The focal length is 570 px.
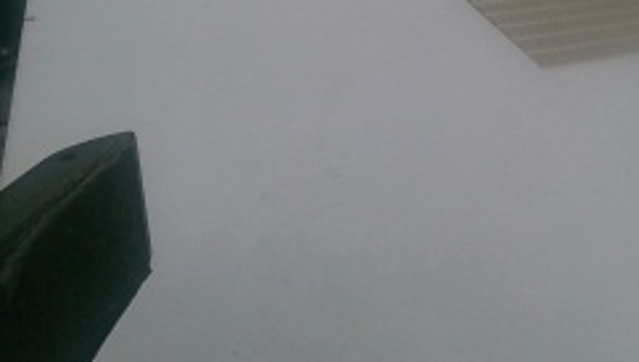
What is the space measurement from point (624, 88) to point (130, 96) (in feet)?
0.68

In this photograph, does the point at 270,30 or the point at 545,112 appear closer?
the point at 545,112

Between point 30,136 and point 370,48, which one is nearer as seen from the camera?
point 30,136

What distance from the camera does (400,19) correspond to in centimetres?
27.8

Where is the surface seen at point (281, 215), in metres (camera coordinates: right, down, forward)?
(-0.012, 0.011, 0.186)

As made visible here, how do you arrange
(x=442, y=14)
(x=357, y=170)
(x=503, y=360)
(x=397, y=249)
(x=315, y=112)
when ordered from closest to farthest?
(x=503, y=360)
(x=397, y=249)
(x=357, y=170)
(x=315, y=112)
(x=442, y=14)

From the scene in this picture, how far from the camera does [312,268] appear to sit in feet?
0.56

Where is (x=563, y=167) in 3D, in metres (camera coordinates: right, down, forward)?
(0.088, -0.005, 0.200)

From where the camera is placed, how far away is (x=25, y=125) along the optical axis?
218 mm

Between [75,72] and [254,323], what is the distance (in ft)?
0.48

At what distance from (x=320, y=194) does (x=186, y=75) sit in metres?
0.09

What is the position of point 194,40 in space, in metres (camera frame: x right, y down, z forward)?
(-0.056, -0.064, 0.260)

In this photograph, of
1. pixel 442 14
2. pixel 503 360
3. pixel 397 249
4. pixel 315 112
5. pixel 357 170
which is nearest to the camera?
pixel 503 360

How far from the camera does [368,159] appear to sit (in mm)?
203

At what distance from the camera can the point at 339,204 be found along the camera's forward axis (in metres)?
0.19

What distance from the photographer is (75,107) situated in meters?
0.23

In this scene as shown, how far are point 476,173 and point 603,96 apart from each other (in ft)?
0.26

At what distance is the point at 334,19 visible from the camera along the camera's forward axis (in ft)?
0.91

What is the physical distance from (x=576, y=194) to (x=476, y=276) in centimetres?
5.3

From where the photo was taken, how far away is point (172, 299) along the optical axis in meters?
0.16

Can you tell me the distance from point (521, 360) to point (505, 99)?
0.12 m

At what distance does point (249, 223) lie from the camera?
0.18m

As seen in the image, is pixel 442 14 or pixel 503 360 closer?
pixel 503 360
